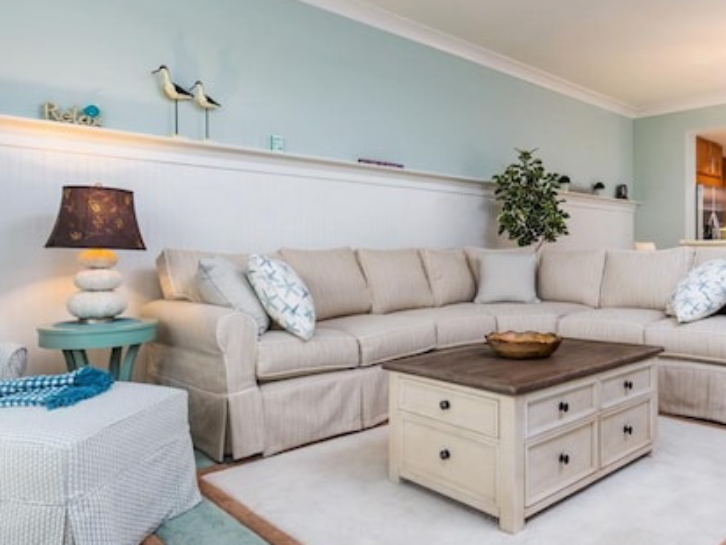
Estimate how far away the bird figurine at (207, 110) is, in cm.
337.3
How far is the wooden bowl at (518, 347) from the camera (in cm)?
222.9
